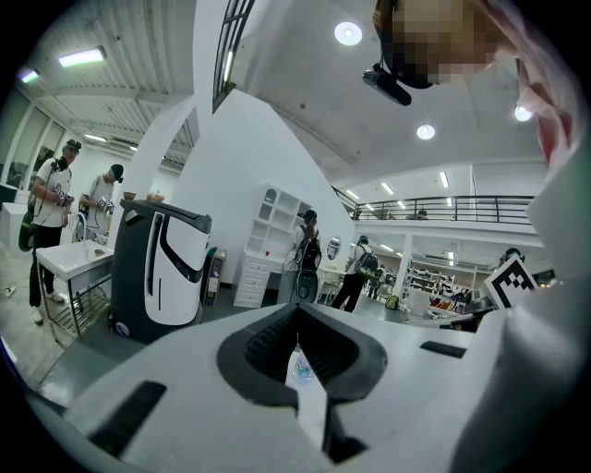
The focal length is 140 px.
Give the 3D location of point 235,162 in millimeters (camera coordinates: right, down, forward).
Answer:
(-983, -1201, 2037)

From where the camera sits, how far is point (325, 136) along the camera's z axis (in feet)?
17.490

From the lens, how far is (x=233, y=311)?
5.013ft

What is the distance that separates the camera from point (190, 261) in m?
0.815

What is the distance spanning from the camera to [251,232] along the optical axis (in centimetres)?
208.8

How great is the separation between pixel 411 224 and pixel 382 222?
1113mm

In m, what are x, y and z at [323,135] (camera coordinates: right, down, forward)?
(1.277, -4.393, 5.293)

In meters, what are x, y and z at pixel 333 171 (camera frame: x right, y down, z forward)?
(2.168, -3.523, 7.156)

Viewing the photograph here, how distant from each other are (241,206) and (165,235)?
1.524m

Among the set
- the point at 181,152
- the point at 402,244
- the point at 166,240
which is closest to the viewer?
the point at 166,240

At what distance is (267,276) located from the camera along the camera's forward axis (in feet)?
6.127

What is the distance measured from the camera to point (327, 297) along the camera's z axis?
2840 mm

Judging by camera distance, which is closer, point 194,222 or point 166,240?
point 166,240

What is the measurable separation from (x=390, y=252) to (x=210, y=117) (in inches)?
303.86

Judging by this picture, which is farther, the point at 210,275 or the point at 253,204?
the point at 253,204

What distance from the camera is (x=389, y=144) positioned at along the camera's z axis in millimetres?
4494

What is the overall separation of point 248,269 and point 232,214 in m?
0.929

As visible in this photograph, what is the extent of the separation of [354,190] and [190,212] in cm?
797.1

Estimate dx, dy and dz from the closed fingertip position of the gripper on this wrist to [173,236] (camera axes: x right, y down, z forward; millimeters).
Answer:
(-781, -40, 609)

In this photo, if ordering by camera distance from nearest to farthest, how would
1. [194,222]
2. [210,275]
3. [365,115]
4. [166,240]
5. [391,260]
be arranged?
1. [166,240]
2. [194,222]
3. [210,275]
4. [365,115]
5. [391,260]

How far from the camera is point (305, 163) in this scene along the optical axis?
105.26 inches

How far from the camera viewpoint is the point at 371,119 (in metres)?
3.759

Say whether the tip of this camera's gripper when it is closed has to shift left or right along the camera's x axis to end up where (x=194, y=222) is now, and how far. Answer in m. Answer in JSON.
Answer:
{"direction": "left", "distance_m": 0.690}

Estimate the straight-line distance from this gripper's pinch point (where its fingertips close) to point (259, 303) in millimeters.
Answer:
2028

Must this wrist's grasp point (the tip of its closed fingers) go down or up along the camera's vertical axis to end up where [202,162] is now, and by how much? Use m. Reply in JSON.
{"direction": "up", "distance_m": 1.202}

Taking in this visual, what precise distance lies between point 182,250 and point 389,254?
7.307 m

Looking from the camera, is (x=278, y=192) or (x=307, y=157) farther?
(x=307, y=157)
